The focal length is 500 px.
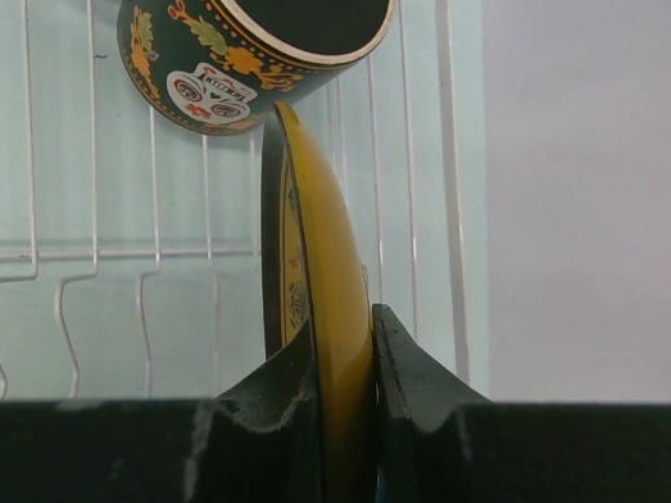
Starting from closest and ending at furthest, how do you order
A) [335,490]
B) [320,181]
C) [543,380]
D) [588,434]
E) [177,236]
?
[588,434] → [335,490] → [320,181] → [177,236] → [543,380]

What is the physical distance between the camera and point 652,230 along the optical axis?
1.081ft

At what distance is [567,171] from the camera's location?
0.384 m

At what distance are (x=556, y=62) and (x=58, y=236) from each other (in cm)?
37.8

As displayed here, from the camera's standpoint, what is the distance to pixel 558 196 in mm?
390

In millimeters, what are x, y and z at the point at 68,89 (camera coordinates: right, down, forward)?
(-146, -89, 277)

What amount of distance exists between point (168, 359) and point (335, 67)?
19.3 centimetres

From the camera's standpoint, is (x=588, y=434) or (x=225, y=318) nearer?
(x=588, y=434)

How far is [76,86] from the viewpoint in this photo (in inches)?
11.01

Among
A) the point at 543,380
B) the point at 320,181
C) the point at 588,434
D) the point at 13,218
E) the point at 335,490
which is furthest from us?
the point at 543,380

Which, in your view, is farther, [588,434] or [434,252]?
[434,252]

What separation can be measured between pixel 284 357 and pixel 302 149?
4.7 centimetres

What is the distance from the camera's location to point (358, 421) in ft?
0.298

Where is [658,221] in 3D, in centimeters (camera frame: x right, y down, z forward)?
(21.9, -2.1, 32.7)

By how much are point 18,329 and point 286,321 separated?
0.516 ft

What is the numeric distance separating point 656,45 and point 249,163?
28.9 cm

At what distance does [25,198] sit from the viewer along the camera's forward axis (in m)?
0.264

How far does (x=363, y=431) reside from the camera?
91mm

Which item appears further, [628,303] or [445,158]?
[445,158]

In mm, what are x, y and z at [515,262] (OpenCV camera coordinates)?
(154, 8, 423)

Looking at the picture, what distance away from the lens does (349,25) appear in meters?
0.219

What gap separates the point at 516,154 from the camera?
42.6 cm

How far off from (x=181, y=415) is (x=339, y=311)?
0.063 metres
